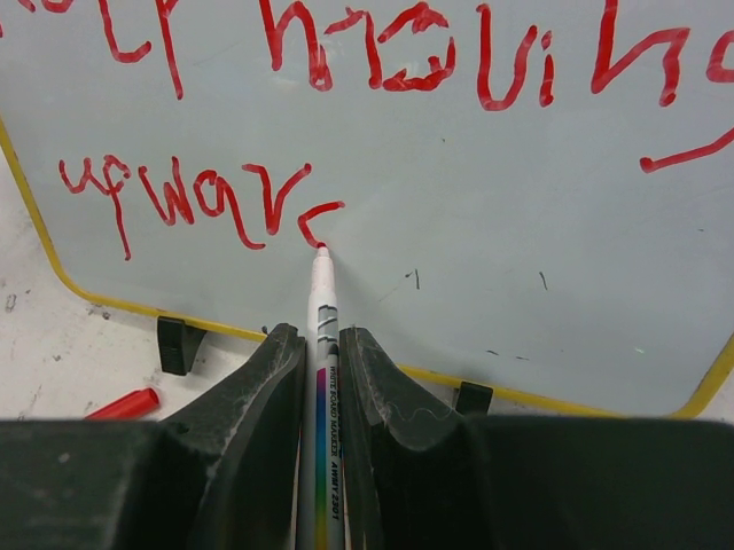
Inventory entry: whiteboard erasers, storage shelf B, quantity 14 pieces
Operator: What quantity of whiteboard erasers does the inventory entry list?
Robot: The entry lists 14 pieces.
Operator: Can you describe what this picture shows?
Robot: A black gripper holds a marker against a whiteboard with a yellow border, where red handwriting has been written, and a red object lies on the surface at the lower left.
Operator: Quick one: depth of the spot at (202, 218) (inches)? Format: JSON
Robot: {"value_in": 8.0}
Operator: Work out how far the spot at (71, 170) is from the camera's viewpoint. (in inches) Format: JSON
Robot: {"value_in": 8.1}
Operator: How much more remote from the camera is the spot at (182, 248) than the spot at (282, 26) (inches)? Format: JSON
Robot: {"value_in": 2.6}
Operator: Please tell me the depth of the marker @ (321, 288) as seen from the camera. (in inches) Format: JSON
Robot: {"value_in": 6.5}
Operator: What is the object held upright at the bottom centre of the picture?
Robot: It is a whiteboard marker with a white body.
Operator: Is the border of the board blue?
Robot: No, it's yellow.
